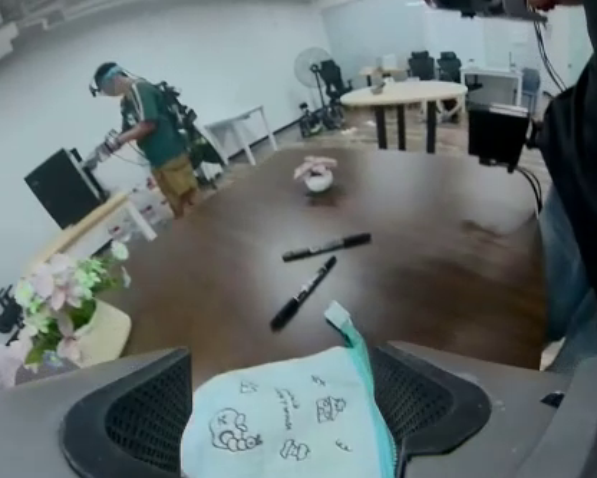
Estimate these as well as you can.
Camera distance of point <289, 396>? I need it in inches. ~8.1in
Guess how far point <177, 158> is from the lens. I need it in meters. ~1.476m
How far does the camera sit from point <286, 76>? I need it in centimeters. ~374.1cm
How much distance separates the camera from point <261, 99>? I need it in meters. ~3.562m
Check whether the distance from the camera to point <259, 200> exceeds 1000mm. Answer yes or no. no
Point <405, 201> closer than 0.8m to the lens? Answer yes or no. yes
